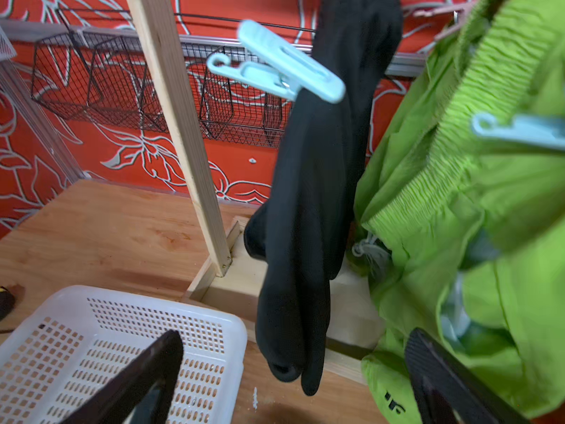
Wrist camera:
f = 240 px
pixel (513, 65) camera depth	16 cm.
pixel (502, 286) depth (from camera)	12 cm.
pixel (24, 242) to pixel (210, 363) depth separation	20 cm.
